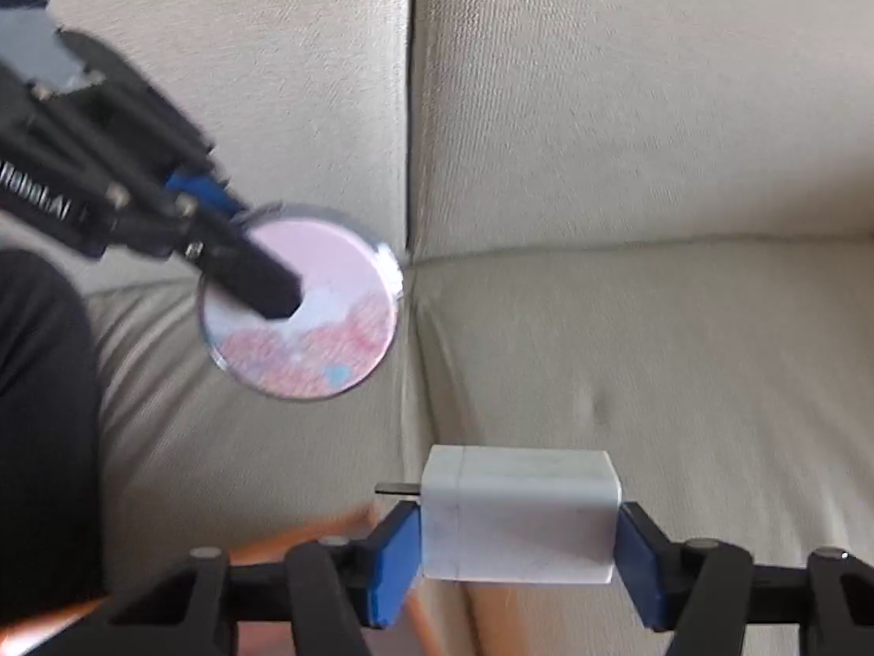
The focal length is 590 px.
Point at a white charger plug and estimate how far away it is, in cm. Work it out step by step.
Position in the image: (500, 514)
Edges: (421, 512), (616, 517)
Size in pixels = √((616 − 421)² + (517 − 512)²) = 195 px
Real size ≈ 4.4 cm
Depth = focal length × real size / size in pixels = 590 × 4.4 / 195 = 13.3 cm
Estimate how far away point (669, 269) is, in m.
0.461
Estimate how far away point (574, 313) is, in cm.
41.9
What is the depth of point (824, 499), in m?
0.371
